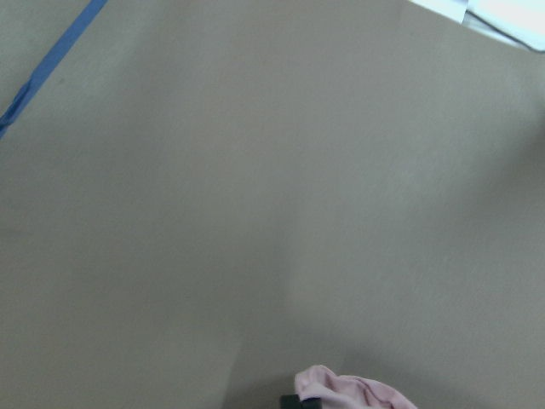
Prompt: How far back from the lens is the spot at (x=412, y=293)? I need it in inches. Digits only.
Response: 9.4

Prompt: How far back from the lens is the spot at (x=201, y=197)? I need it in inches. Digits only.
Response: 9.3

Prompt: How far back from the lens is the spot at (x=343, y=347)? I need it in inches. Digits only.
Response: 8.7

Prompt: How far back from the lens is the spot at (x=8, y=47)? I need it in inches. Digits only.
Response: 9.8

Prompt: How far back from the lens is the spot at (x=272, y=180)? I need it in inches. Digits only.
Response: 9.8

